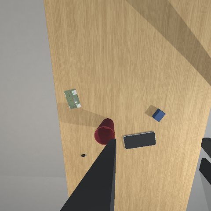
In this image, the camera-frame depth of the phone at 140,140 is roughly 55cm.
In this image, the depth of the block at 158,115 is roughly 48cm.
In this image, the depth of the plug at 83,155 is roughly 62cm.
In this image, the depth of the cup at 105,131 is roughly 54cm.
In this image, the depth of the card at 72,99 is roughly 55cm.
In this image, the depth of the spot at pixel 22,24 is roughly 129cm.
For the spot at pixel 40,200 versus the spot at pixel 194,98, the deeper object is the spot at pixel 40,200.
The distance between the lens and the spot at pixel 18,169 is 183cm.
